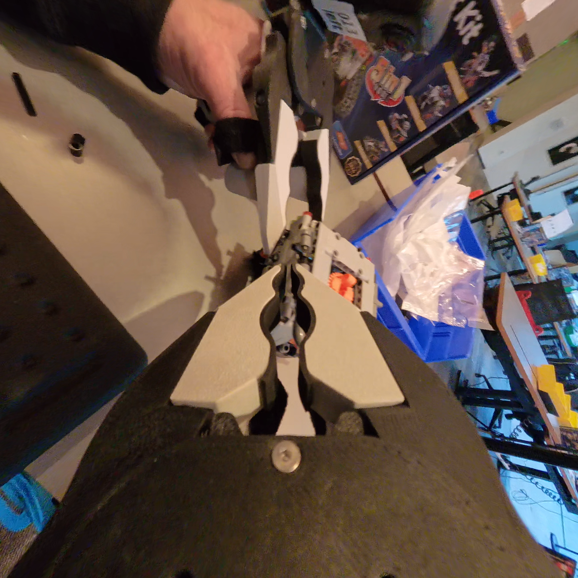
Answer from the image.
From the camera, how far is pixel <573, 300>?
about 142.2 inches

How much more distant than pixel <143, 341> is pixel <498, 401>?
about 87.1 inches

Give the 3D distance separating pixel <143, 341> and pixel <498, 401>.
about 129.5 inches

depth check: pixel <573, 525> beyond pixel <344, 352>? Answer yes or no.
yes

